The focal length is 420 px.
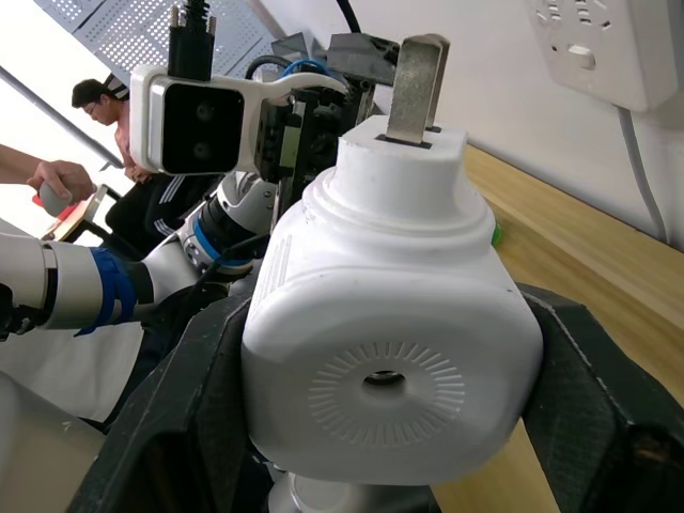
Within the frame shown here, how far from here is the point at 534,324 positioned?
7.3 centimetres

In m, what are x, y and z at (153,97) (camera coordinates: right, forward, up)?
(-0.081, 0.175, 0.065)

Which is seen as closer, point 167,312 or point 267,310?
point 267,310

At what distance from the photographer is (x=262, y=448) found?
0.085 m

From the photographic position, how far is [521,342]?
7.2 cm

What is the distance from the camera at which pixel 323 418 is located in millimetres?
83

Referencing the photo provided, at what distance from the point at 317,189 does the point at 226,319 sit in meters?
0.031

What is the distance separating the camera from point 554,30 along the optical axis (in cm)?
27.4

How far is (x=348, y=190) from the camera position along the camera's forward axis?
0.246ft

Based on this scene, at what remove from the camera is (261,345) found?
0.071 metres

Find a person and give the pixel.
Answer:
(103,119)

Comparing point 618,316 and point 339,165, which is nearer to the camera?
point 339,165

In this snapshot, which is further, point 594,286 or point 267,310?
point 594,286

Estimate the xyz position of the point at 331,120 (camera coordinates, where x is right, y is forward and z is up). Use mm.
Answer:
(-6, 222, 70)

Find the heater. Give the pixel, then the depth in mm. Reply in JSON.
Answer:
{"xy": [391, 353], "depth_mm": 74}

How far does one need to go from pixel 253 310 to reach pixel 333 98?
0.571 ft

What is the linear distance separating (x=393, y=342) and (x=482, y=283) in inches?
0.71

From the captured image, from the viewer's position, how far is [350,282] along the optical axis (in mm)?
67

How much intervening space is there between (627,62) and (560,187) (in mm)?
310
